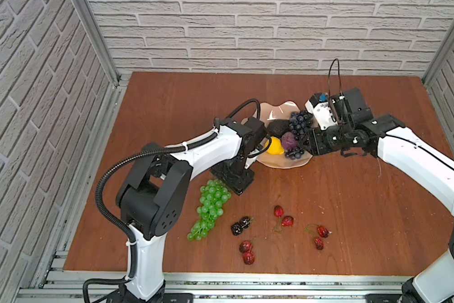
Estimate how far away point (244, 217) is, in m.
0.885
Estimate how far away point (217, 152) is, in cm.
63.3
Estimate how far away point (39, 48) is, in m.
0.832
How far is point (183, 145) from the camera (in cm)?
55.8
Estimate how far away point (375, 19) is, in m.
1.102
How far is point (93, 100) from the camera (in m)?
1.135
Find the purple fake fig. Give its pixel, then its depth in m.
(288, 140), 1.001 m
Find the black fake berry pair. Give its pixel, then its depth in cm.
(237, 228), 86.0 cm
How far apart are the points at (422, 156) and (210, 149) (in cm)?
36.7
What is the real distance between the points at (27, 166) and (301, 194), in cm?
70.9
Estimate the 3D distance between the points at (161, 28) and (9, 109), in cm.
53.2
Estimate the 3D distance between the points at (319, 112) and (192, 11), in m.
0.552
